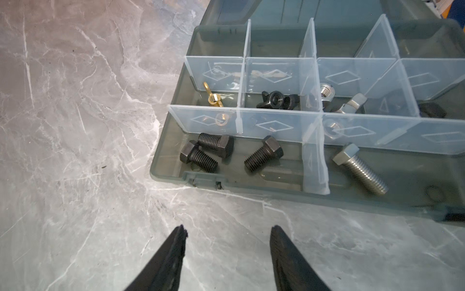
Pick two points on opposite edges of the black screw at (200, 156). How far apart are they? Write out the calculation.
Real size ≈ 4.0 cm
Edge pixels: (182, 149), (217, 162)
Apparent size = √((217 - 182)² + (162 - 149)²) = 37 px
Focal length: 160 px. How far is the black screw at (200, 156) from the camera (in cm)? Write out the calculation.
Distance = focal length · real size / apparent size = 160 · 4.0 / 37 = 17.3 cm
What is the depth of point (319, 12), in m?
0.277
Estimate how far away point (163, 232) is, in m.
0.174
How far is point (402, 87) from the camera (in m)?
0.145
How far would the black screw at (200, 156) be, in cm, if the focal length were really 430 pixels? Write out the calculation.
Distance = focal length · real size / apparent size = 430 · 4.0 / 37 = 46.5 cm
